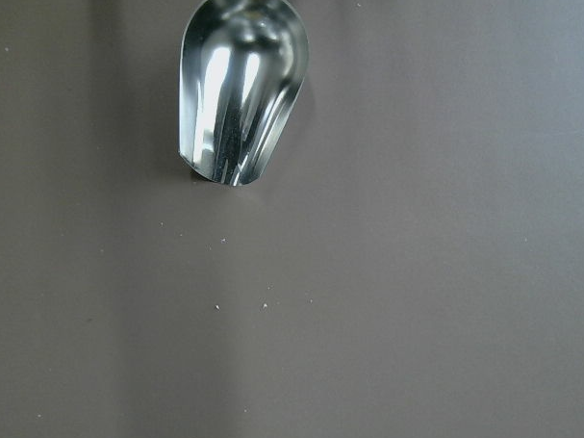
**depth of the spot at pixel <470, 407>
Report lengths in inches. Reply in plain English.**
Relative to the camera, the spot at pixel <470, 407> sits at a depth of 14.1 in.

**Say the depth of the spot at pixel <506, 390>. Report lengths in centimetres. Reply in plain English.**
The distance from the camera to the spot at pixel <506, 390> is 35.8 cm.

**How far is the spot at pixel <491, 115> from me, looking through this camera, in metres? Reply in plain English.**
In camera coordinates, the spot at pixel <491, 115> has a depth of 0.366 m.

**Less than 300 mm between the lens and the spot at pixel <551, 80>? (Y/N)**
N

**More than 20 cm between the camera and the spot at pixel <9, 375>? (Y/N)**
Y

